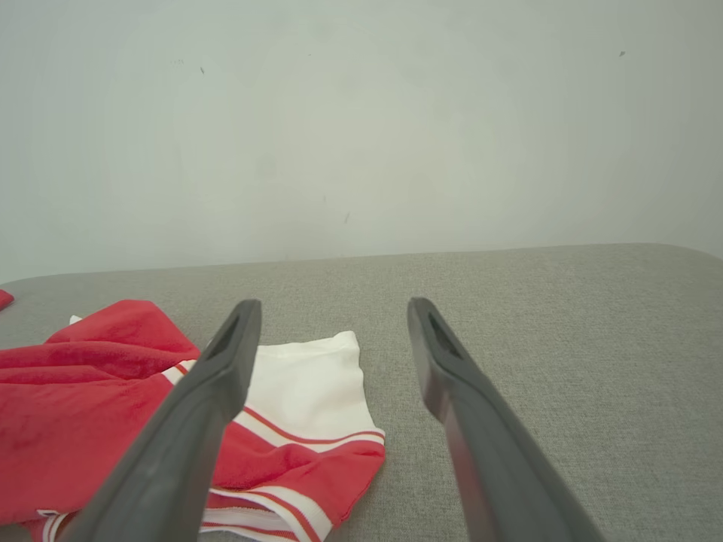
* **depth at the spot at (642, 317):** 31.2 centimetres
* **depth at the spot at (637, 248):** 42.9 centimetres
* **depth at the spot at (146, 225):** 63.5 centimetres
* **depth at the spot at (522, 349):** 28.6 centimetres
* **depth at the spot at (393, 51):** 47.7 centimetres
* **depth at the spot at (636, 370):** 26.1 centimetres
